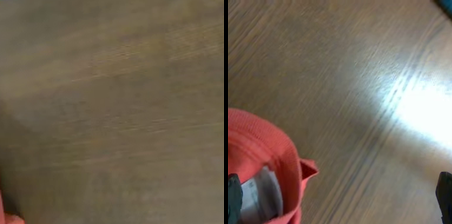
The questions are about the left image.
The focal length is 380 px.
What's the depth to the point at (110,196)?
Answer: 427mm
the depth at the point at (35,15)?
Answer: 495mm
What depth would a depth sensor at the camera report for the point at (217,172)?
Answer: 389mm
What depth does the camera see the point at (194,185) at?
Answer: 396mm
Depth to the point at (140,131), please.
Answer: 423mm
